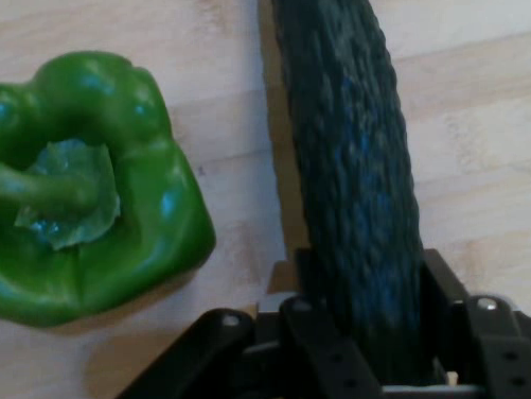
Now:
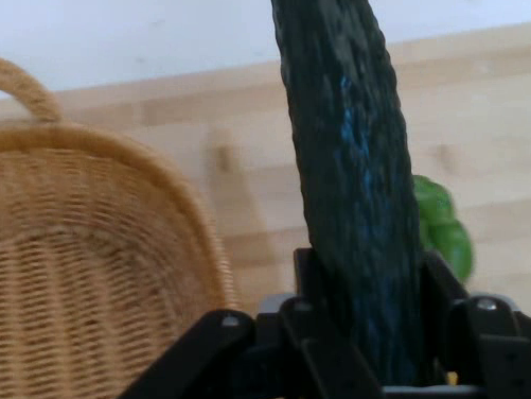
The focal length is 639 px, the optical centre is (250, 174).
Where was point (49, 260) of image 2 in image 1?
out of view
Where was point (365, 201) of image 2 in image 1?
moved
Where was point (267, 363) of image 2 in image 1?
moved
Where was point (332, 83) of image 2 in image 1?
moved
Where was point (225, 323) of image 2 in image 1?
on the gripper
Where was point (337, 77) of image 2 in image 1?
moved
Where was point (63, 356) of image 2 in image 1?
out of view
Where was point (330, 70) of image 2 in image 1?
moved
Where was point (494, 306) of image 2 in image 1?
on the gripper
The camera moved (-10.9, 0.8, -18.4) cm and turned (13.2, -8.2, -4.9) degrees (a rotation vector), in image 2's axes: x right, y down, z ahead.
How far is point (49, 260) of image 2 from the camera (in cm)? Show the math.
In image 1: out of view, so can't triangulate
Estimated depth ~ 44.1 cm
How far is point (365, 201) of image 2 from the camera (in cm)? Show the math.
In image 1: it moved, so can't triangulate
Estimated depth ~ 15.1 cm
